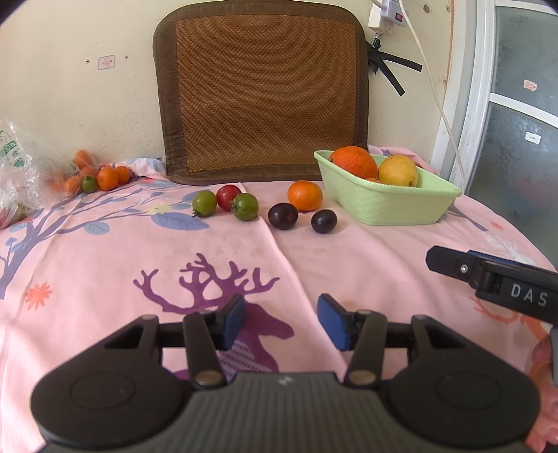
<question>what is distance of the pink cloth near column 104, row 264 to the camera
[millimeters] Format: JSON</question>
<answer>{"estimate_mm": 182}</answer>
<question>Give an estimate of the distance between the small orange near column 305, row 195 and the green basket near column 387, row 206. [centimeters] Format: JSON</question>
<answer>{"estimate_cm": 9.1}</answer>
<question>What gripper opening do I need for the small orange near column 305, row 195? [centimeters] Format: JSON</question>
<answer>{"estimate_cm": 4.2}</answer>
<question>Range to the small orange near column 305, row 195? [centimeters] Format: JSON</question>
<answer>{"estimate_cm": 28.6}</answer>
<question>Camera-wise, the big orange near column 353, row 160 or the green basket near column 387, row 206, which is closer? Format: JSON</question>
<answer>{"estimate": "green basket"}</answer>
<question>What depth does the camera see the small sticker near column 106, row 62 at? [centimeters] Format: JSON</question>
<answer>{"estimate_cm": 28.0}</answer>
